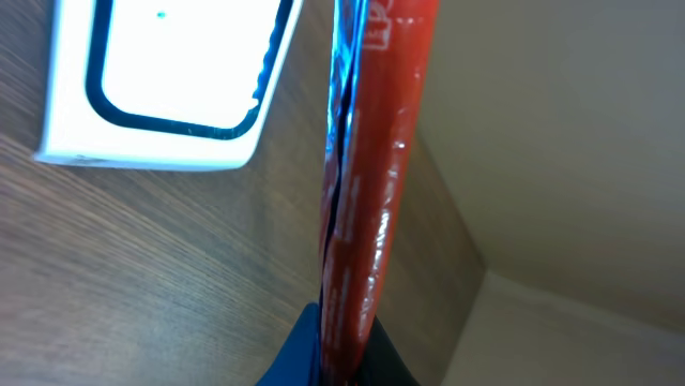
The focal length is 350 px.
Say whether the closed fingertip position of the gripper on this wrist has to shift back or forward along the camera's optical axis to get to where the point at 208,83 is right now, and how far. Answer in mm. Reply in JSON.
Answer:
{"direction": "forward", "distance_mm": 56}

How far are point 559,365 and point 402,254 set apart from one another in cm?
38.4

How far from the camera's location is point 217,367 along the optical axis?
268 mm

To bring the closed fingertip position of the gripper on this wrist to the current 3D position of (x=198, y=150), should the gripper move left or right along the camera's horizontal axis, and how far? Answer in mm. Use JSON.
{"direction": "left", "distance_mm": 65}

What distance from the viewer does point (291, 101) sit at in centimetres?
27.2

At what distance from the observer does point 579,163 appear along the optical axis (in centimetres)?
33.5

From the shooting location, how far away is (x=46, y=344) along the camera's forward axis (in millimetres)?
184

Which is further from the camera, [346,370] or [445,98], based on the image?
[445,98]

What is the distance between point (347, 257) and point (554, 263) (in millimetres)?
596

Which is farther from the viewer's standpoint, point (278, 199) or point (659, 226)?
point (659, 226)

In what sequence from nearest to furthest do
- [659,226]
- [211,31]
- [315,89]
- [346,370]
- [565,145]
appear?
[346,370]
[211,31]
[315,89]
[565,145]
[659,226]

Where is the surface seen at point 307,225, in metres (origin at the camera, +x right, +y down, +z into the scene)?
(-0.028, 0.030, 0.311)

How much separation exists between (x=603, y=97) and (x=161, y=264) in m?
0.340

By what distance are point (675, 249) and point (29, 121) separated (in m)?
0.570

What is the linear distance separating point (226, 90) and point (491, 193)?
0.396 meters

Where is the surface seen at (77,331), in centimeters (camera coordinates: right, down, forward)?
(-14.7, 7.9, 19.4)

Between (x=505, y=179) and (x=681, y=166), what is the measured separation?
0.512 feet

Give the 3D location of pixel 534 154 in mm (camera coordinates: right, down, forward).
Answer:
(202, -39, 356)

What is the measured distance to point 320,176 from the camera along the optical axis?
0.312m

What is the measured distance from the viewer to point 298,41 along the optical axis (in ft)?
0.871

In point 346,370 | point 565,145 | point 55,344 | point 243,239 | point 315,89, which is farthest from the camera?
point 565,145

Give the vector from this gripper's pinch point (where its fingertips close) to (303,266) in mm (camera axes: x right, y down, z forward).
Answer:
(-32, 33, 223)

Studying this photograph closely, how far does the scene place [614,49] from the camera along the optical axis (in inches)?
9.02

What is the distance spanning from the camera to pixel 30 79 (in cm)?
16.0

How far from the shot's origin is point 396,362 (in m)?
0.062

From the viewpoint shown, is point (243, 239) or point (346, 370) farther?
point (243, 239)

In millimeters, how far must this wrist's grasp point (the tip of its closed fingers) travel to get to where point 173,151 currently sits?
108
